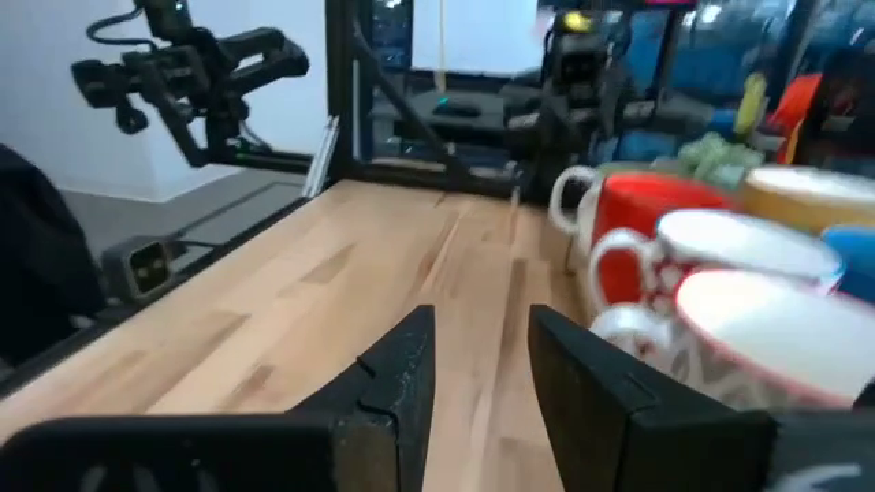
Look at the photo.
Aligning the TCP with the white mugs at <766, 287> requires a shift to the right.
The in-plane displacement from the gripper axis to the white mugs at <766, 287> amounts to 124 mm right and 25 mm down.
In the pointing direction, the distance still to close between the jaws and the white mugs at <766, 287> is 72 mm.
